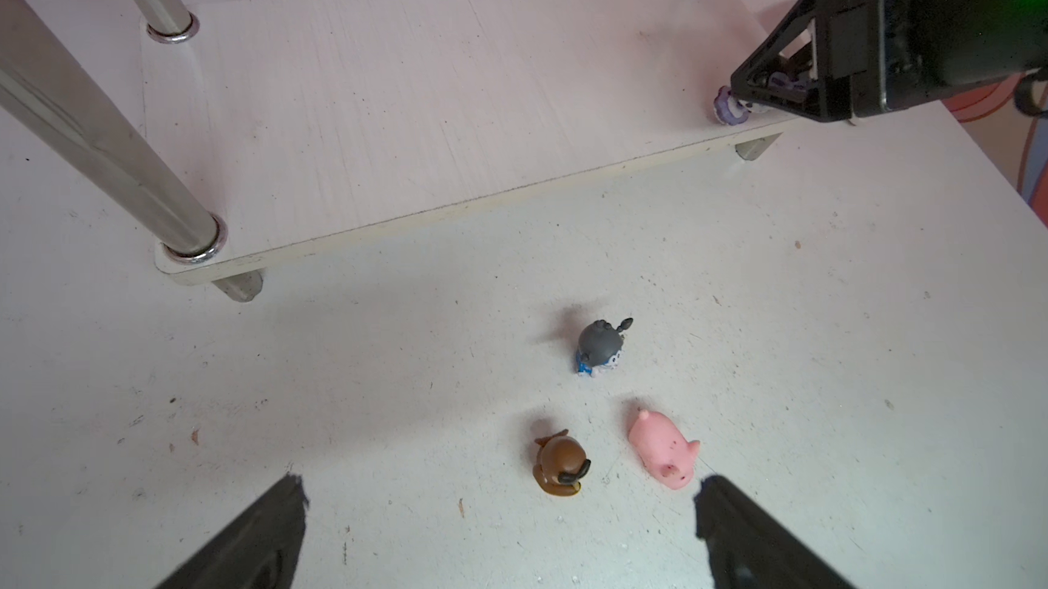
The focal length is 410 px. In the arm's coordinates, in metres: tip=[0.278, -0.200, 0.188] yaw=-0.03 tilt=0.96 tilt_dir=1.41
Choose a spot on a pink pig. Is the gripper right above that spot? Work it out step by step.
Pink pig: at (669, 455)
Spot straight below the gripper: (447, 497)
Gap right in the image ~ 0.135 m
Gap up in the image ~ 0.021 m
Image right, in the arm's axes = (cos(yaw), sin(yaw)) = (cos(-0.03), sin(-0.03)) = (1.000, -0.030)
Image up, in the arm's axes = (-sin(yaw), cos(yaw)) = (0.030, 1.000)
Move = gap right * image right + gap up * image up = 0.135 * (1.000, -0.030) + 0.021 * (0.030, 1.000) = (0.136, 0.017) m
Goal = tip + move = (0.278, -0.200) + (0.136, 0.017) = (0.414, -0.183) m
Distance to move = sqrt(0.136**2 + 0.017**2) = 0.137 m
Lined up (within 0.02 m)? 0.137 >= 0.02, so no
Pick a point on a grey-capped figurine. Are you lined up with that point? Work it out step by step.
Grey-capped figurine: at (601, 339)
Spot straight below the gripper: (447, 497)
Gap right in the image ~ 0.091 m
Gap up in the image ~ 0.084 m
Image right, in the arm's axes = (cos(yaw), sin(yaw)) = (cos(-0.03), sin(-0.03)) = (1.000, -0.030)
Image up, in the arm's axes = (-sin(yaw), cos(yaw)) = (0.030, 1.000)
Move = gap right * image right + gap up * image up = 0.091 * (1.000, -0.030) + 0.084 * (0.030, 1.000) = (0.094, 0.081) m
Goal = tip + move = (0.278, -0.200) + (0.094, 0.081) = (0.372, -0.119) m
Distance to move = sqrt(0.094**2 + 0.081**2) = 0.124 m
Lined up (within 0.02 m)? 0.124 >= 0.02, so no
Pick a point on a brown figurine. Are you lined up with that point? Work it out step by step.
Brown figurine: at (564, 463)
Spot straight below the gripper: (447, 497)
Gap right in the image ~ 0.062 m
Gap up in the image ~ 0.016 m
Image right, in the arm's axes = (cos(yaw), sin(yaw)) = (cos(-0.03), sin(-0.03)) = (1.000, -0.030)
Image up, in the arm's axes = (-sin(yaw), cos(yaw)) = (0.030, 1.000)
Move = gap right * image right + gap up * image up = 0.062 * (1.000, -0.030) + 0.016 * (0.030, 1.000) = (0.062, 0.014) m
Goal = tip + move = (0.278, -0.200) + (0.062, 0.014) = (0.340, -0.186) m
Distance to move = sqrt(0.062**2 + 0.014**2) = 0.064 m
Lined up (within 0.02 m)? 0.064 >= 0.02, so no
